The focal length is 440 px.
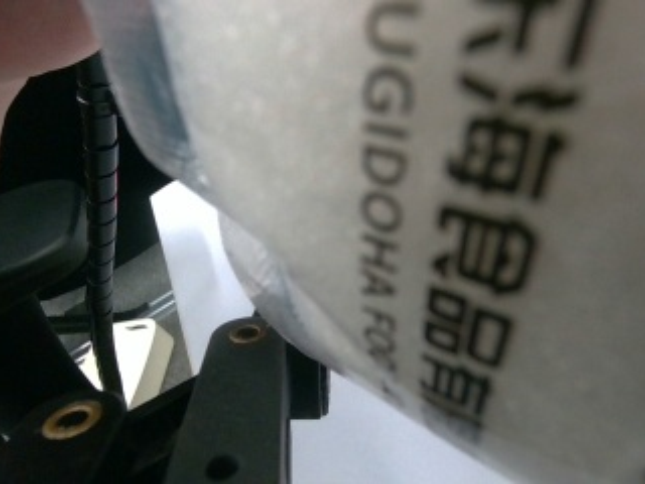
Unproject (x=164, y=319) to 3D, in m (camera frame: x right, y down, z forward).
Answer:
(-0.438, 0.217, 1.258)

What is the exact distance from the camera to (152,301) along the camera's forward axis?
4.304ft

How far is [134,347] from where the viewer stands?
1159mm

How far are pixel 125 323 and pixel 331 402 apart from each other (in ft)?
3.81

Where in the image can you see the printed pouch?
[537, 202]

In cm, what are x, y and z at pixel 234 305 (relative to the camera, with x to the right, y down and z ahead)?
(-5.5, 4.0, 28.3)

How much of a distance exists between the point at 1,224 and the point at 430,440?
0.26m

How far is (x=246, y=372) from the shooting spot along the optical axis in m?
0.08

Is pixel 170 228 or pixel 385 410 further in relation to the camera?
pixel 170 228

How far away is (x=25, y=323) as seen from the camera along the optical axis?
0.987ft

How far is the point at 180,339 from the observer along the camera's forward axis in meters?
1.26

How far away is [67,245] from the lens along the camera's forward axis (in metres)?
0.25

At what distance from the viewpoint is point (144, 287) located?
136.3cm

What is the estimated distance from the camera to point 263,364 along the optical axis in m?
0.08

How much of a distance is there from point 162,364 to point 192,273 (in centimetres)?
96.1

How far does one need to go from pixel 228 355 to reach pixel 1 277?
0.21 meters
